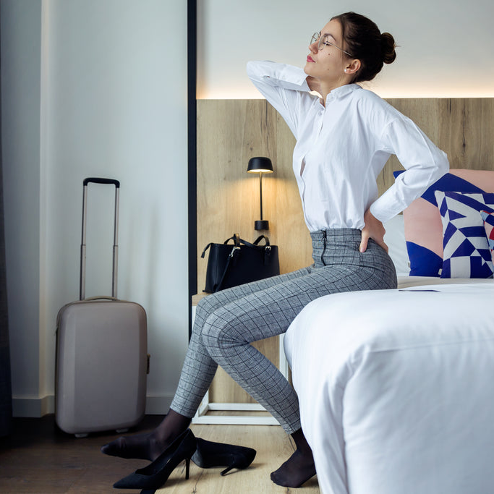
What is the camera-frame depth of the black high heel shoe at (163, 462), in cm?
127.6
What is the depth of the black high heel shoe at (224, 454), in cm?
139.3
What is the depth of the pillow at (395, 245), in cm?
223.2
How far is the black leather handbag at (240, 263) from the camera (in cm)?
216.8
